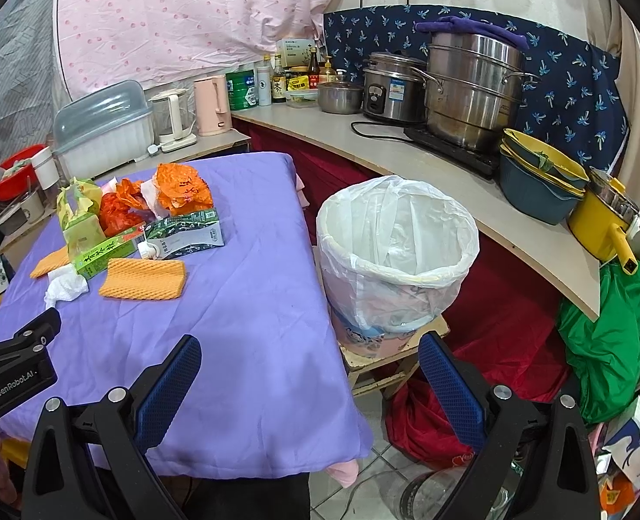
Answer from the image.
Tell me the distance from the camera to the spot at pixel [172, 402]. I need it in centimeters. Reply in plain English.
=> Maybe 7.5 cm.
How much distance separates the camera from the spot at pixel [110, 192] (centimeters)? Reply in plain English.
=> It's roughly 43.2 cm from the lens.
Estimate the camera's range to the spot at pixel [289, 468]. I need it in centimeters. Reply in plain English.
=> Maybe 18.7 cm.
Measured from the camera, is the spot at pixel [162, 243] farther than the spot at pixel [481, 368]?
=> No
